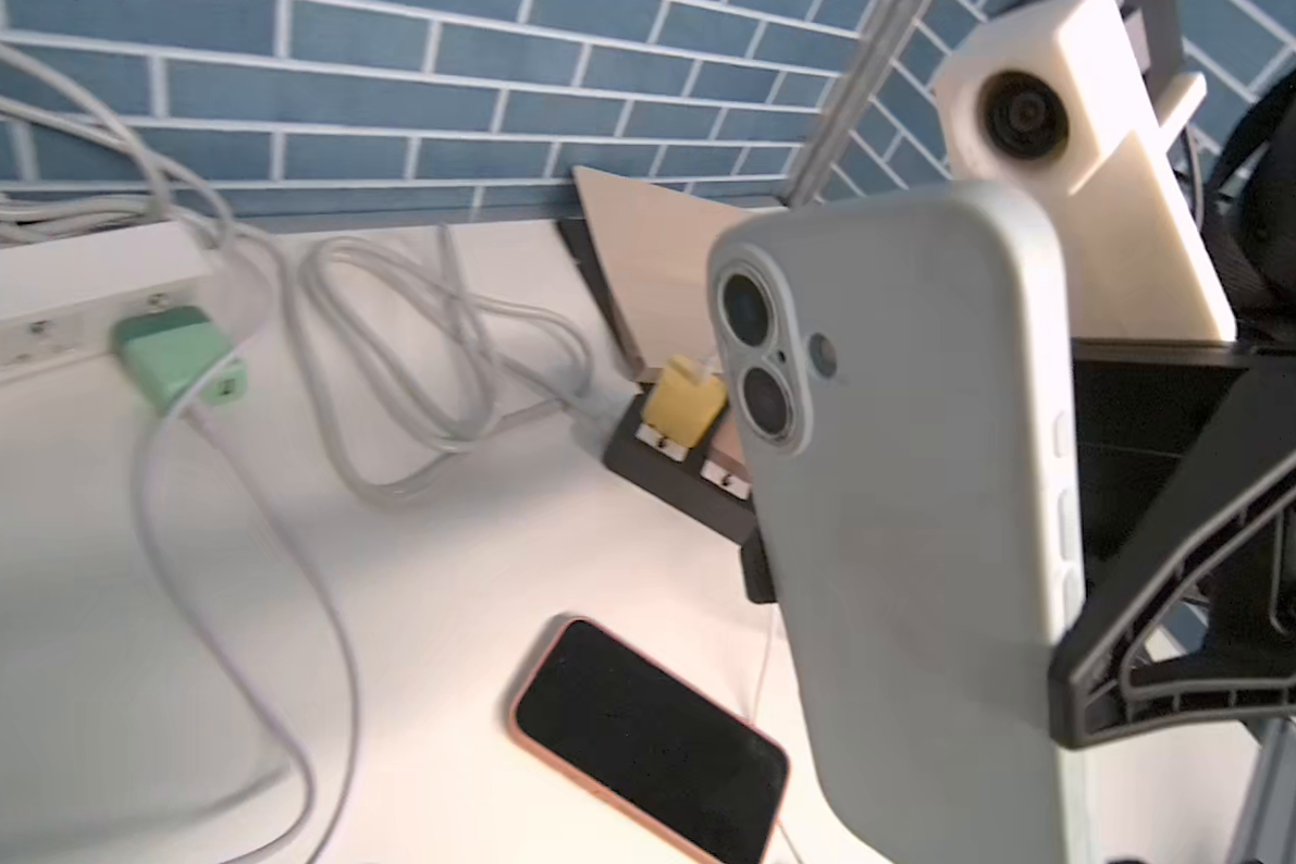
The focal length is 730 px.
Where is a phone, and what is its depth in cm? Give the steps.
Position in the image: (607, 716)
Edges: (535, 670), (774, 825)
Size in pixels = sqrt((774 - 535)^2 + (825 - 670)^2) = 285 px
True size ≈ 14.7 cm
Depth = focal length * true size / size in pixels = 730 * 14.7 / 285 = 37.7 cm
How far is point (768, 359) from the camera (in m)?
0.14
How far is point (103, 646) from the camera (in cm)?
30.5
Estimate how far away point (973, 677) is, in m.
0.12
